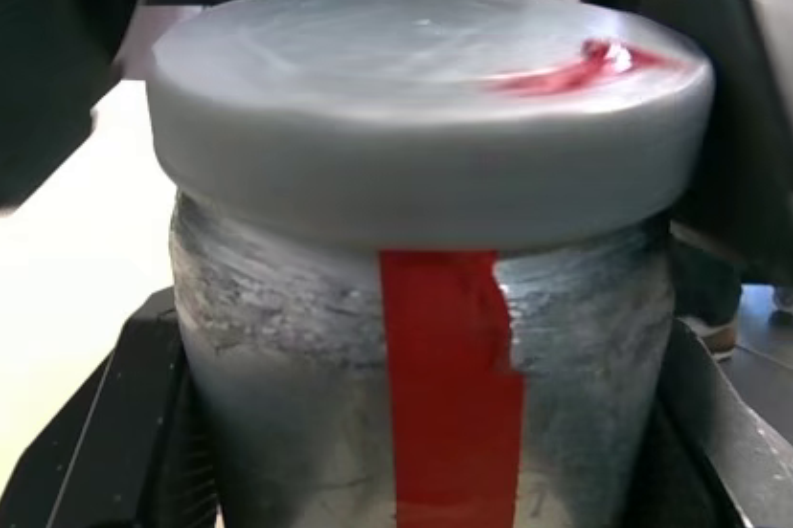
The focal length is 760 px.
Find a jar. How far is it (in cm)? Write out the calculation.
Pixel: (420, 479)
Edges: (186, 347), (663, 347)
Apparent span = 663 - 186 = 477 px
True span ≈ 4.2 cm
Distance from the camera = focal length × true span / apparent span = 760 × 4.2 / 477 = 6.7 cm
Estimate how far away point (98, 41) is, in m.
0.102
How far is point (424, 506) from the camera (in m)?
0.063
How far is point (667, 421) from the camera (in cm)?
6.5
